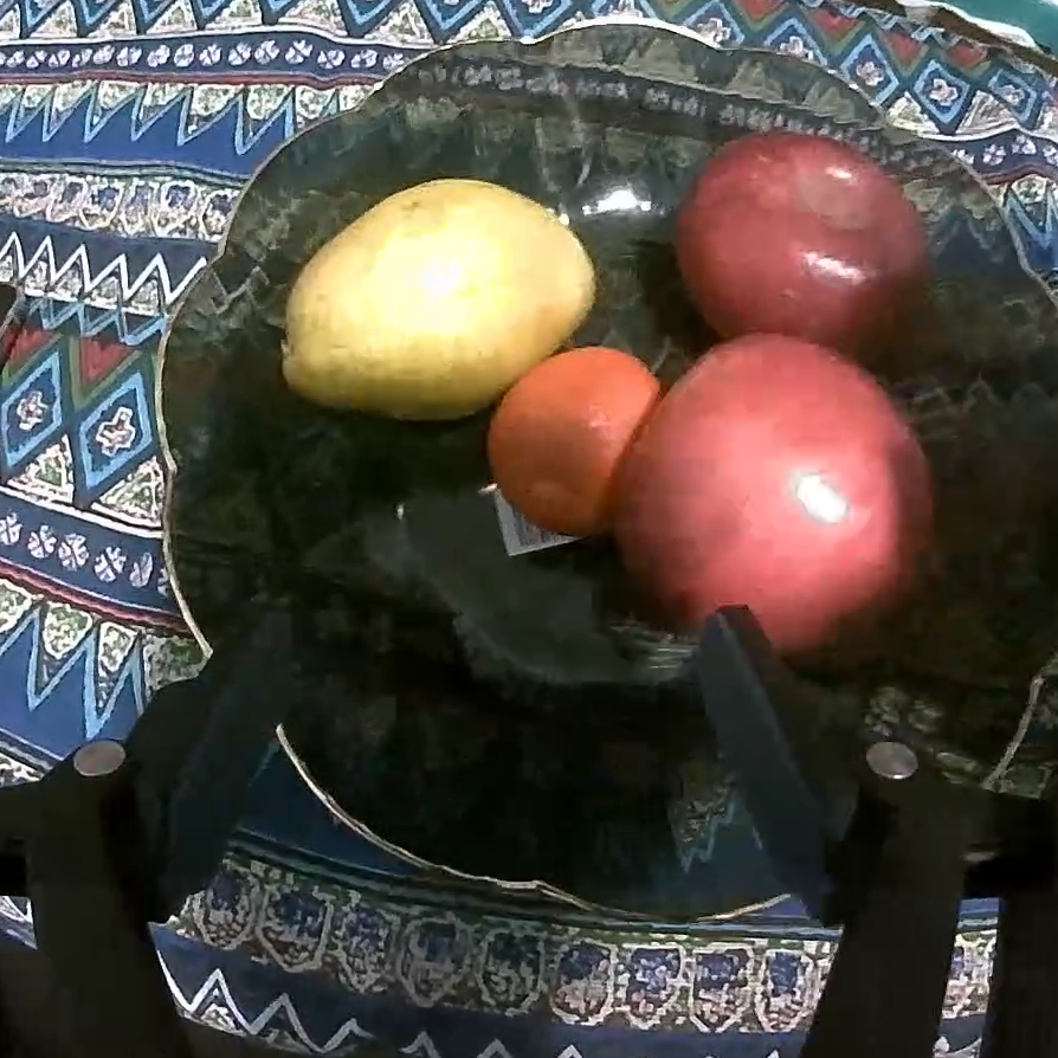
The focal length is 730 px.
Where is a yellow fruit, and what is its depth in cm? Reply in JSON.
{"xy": [440, 295], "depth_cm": 16.3}
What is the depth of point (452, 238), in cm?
16.4
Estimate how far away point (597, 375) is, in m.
0.167
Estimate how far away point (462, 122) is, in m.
0.204
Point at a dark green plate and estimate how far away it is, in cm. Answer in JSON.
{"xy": [494, 717], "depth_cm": 16.9}
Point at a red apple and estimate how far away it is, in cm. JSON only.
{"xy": [776, 486], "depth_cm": 13.0}
